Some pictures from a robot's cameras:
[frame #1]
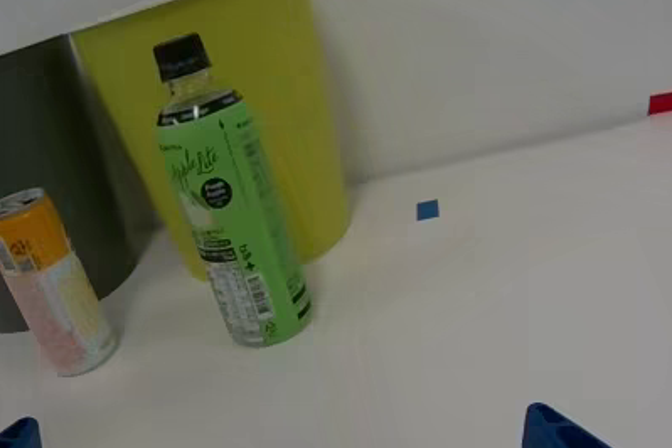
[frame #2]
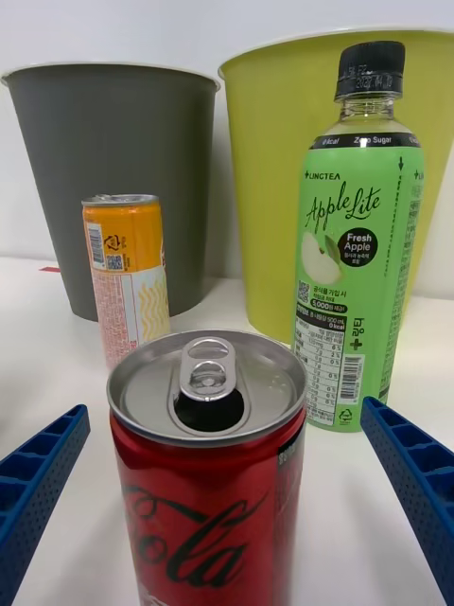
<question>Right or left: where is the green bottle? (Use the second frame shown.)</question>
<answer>Right.</answer>
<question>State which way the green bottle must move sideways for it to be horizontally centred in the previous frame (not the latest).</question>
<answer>Right.</answer>
